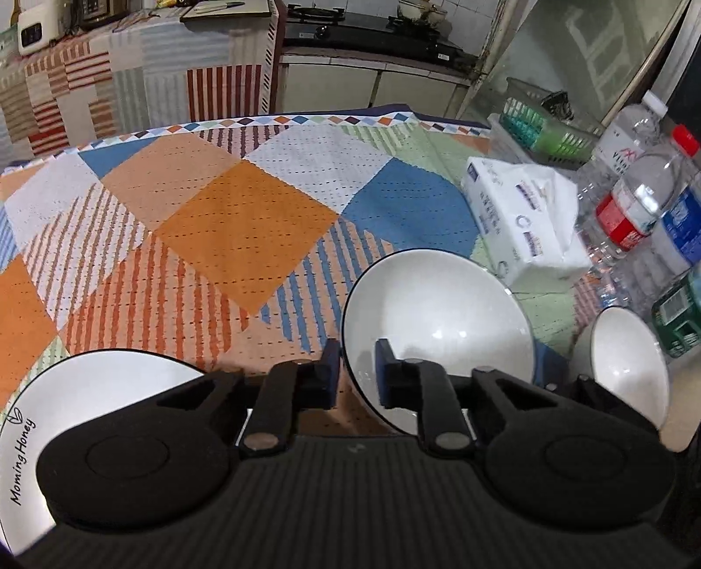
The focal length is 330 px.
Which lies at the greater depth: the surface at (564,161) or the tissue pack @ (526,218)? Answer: The surface at (564,161)
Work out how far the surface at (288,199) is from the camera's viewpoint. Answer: 287 mm
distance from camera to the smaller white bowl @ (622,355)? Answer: 208 mm
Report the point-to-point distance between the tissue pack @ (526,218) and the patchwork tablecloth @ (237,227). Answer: 244 mm
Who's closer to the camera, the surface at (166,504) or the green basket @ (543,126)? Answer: The surface at (166,504)
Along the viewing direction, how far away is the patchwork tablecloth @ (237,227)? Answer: 258 mm
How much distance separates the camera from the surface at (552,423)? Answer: 59 mm
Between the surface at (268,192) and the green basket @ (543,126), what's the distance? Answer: 301 mm
